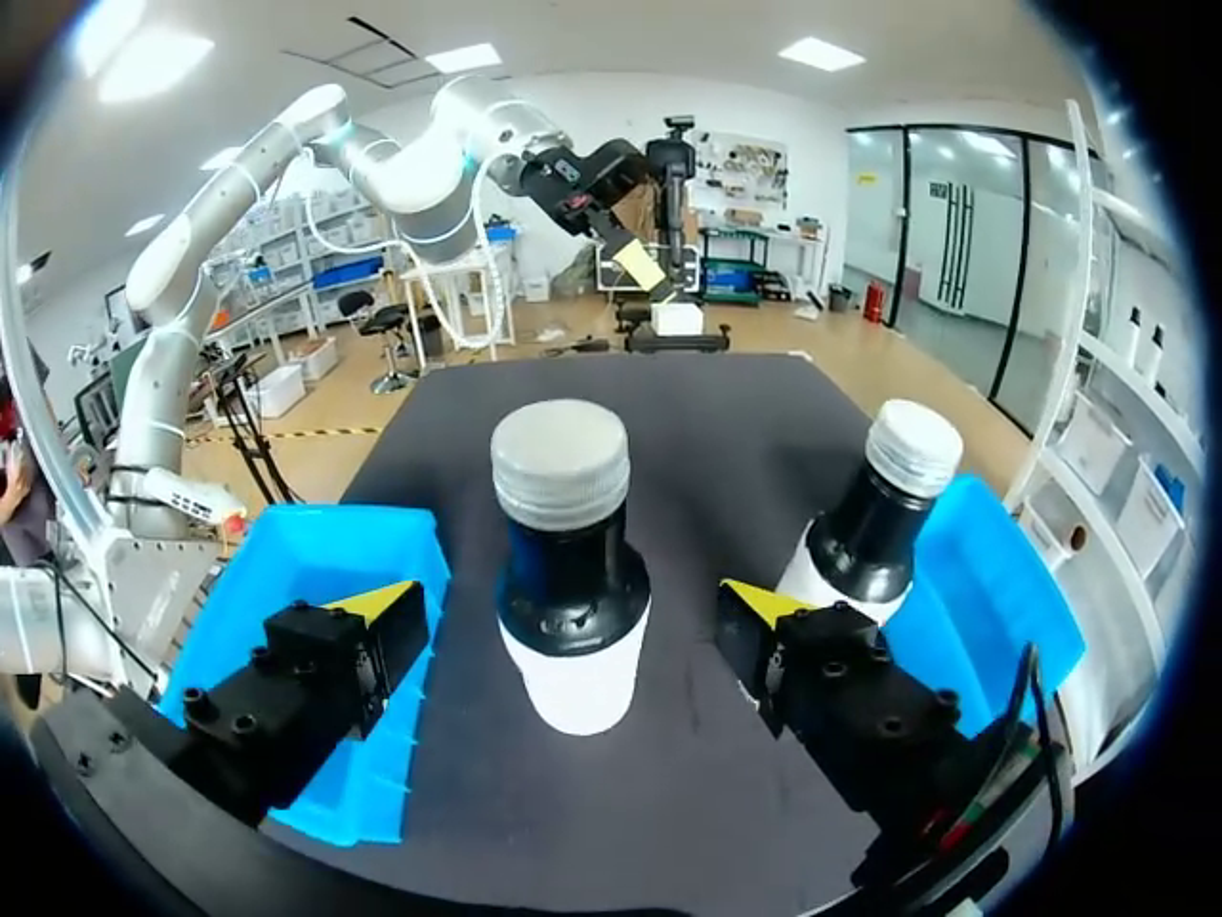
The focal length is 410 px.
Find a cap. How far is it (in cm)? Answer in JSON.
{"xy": [562, 467], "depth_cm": 9.9}
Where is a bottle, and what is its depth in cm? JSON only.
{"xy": [575, 581], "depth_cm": 11.9}
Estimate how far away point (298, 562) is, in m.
0.28
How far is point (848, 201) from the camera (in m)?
3.34
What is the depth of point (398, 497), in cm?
38.1
